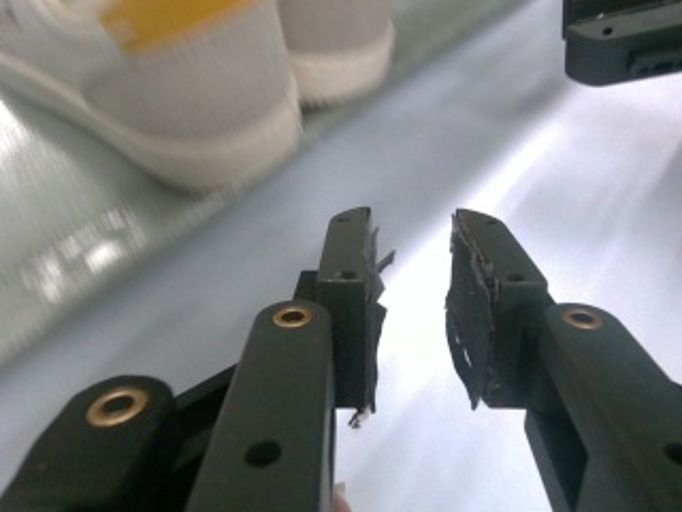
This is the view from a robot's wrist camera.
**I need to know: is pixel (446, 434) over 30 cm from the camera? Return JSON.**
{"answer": false}

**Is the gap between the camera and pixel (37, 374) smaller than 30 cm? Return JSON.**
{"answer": true}

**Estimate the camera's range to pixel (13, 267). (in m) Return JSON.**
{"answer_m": 0.153}

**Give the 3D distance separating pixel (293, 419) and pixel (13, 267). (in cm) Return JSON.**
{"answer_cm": 13.7}

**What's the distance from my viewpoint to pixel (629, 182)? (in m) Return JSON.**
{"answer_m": 0.204}

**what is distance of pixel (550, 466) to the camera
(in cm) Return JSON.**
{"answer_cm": 6.9}

